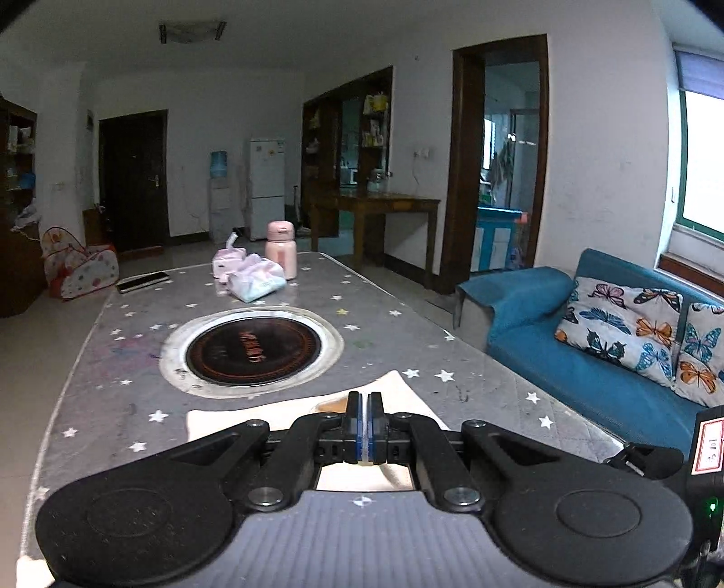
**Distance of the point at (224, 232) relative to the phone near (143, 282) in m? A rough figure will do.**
About 3.9m

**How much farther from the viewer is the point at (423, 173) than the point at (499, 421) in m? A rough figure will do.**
About 2.2m

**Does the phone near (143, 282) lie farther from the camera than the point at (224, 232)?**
No

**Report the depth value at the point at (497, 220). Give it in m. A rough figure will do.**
About 3.1m

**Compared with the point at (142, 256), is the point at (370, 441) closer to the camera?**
Yes

